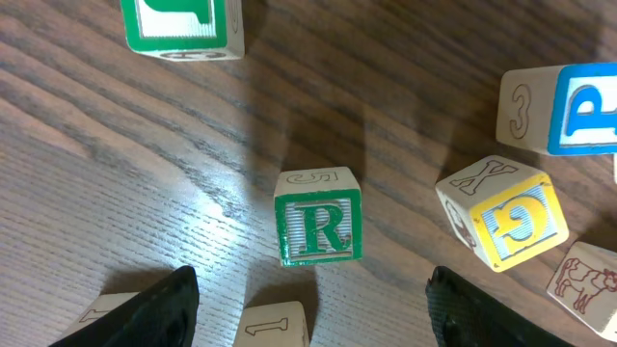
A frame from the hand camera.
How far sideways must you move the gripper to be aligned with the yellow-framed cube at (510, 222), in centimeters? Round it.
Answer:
Right 7 cm.
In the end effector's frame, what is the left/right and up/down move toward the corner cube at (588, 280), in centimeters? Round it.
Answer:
Right 12 cm and down 3 cm.
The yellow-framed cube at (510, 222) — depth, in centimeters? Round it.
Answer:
11 cm.
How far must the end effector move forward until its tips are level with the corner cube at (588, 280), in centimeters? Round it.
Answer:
3 cm.
